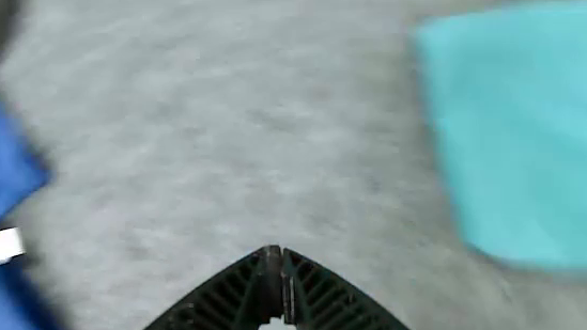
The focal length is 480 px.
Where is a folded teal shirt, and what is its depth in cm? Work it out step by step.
Position in the image: (547, 134)
Edges: (535, 2), (535, 268)
Span in pixels = 268 − 2 = 266 px
True span ≈ 15.3 cm
Distance from the camera = focal length × true span / span in pixels = 480 × 15.3 / 266 = 27.6 cm
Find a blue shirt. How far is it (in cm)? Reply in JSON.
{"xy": [9, 326], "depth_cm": 23.2}
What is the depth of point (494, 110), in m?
0.278
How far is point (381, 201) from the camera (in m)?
0.272
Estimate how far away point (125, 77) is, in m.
0.267
